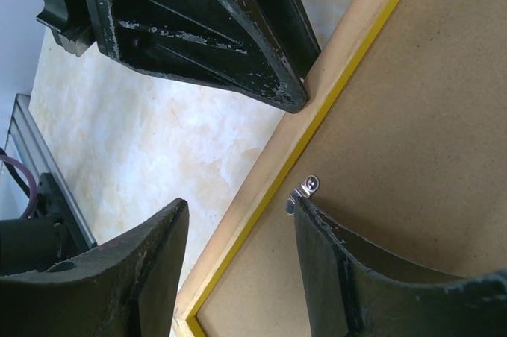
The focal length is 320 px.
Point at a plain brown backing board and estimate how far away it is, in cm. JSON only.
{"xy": [435, 152], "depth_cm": 11.6}
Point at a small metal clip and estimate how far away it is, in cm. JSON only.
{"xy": [304, 191], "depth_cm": 15.2}
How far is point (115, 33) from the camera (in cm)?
11.8
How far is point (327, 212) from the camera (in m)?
0.143
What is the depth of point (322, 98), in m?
0.138
